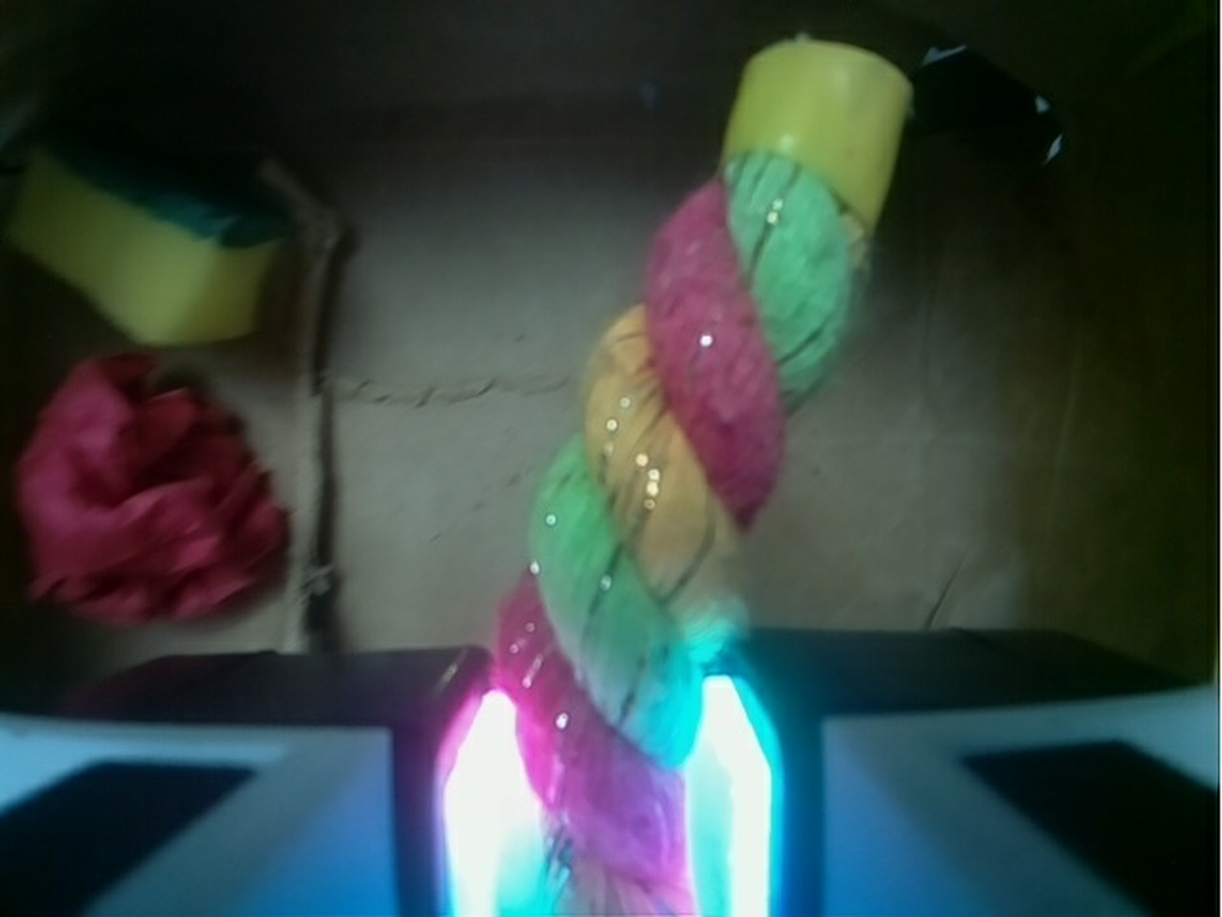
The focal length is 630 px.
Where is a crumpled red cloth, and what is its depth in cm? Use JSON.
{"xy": [144, 490], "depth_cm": 12.9}
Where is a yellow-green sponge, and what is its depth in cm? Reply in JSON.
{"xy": [144, 258], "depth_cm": 11.5}
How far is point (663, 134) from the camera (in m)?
0.16
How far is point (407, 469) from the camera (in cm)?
16.5
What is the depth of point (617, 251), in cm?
16.2
